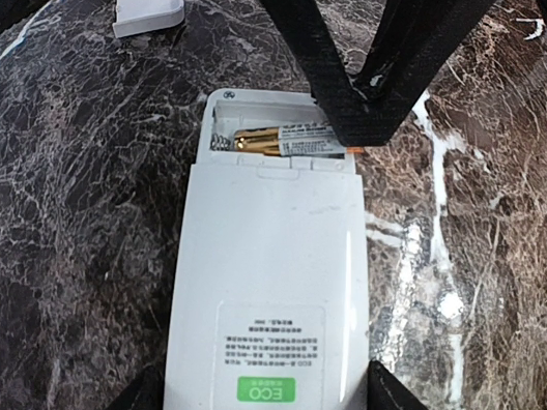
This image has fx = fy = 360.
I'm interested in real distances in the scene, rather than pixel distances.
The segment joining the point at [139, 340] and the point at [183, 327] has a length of 1.0 inches.
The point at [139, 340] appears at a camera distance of 4.0 inches.
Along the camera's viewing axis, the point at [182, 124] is 5.2 inches out.
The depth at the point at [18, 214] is 4.4 inches.
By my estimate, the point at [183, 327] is 3.5 inches from the camera.
